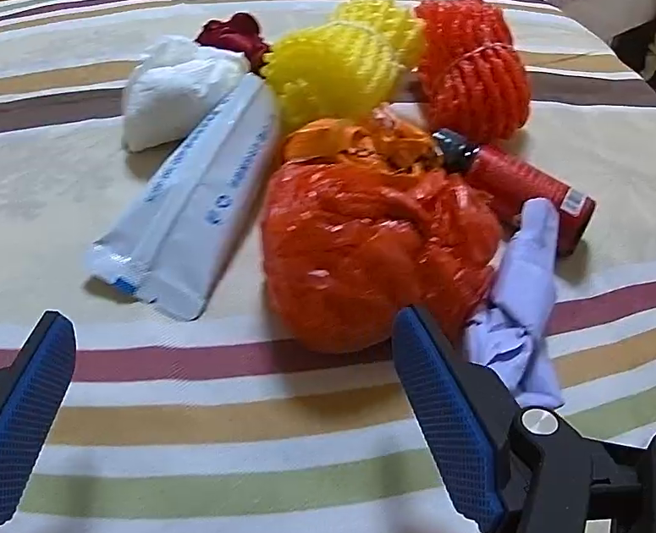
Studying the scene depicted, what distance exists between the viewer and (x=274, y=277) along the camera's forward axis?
13.8 centimetres

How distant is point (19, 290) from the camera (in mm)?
154

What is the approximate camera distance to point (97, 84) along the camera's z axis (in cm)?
23.7

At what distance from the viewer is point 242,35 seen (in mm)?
232

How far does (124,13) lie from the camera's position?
29.7 cm

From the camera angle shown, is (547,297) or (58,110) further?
(58,110)

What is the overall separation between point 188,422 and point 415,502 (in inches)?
2.56

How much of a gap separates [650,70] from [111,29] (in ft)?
6.613

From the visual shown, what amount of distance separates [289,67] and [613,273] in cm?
15.1

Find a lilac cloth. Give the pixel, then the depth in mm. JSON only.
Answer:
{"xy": [522, 294], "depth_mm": 150}

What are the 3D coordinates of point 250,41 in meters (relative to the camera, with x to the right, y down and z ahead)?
(-0.035, -0.107, 0.229)

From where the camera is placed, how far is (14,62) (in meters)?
0.250

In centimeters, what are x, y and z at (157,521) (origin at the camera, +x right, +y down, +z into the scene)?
(-4.0, 6.7, 11.6)

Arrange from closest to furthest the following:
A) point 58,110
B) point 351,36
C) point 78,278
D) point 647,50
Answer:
point 78,278 → point 351,36 → point 58,110 → point 647,50

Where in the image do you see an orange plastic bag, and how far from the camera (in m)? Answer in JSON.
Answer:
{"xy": [370, 244], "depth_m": 0.131}

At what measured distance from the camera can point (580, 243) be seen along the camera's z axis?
0.634 ft

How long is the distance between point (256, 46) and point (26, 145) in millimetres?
119

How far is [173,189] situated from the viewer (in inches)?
6.58

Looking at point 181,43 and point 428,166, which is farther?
point 181,43

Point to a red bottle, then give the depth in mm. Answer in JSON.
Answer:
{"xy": [522, 184], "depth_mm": 183}
